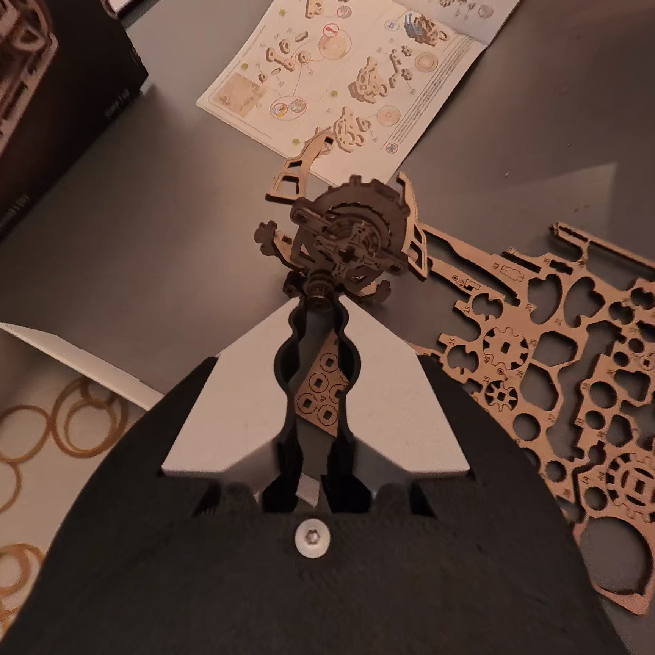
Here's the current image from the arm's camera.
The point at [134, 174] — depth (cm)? Looks like 19.2 centimeters.
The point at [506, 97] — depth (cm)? Looks like 20.5 centimeters.
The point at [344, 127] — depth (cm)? Looks like 19.9 centimeters.
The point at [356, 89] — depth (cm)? Looks like 20.2 centimeters.
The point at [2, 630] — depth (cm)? Looks like 13.7 centimeters.
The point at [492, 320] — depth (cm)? Looks like 16.7 centimeters.
